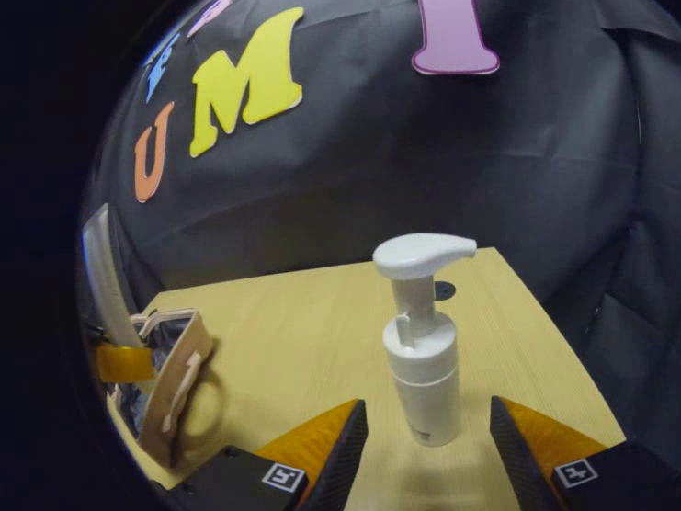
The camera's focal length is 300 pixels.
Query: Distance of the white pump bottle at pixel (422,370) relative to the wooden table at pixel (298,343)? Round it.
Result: 29 centimeters.
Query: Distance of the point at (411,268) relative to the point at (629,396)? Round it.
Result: 101 centimeters.
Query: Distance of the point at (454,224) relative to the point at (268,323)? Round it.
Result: 41 centimeters.
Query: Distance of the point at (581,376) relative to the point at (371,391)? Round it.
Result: 23 centimeters.
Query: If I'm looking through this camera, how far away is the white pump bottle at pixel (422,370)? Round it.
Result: 13 centimeters.
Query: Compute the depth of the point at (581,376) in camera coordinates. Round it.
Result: 19 centimeters.
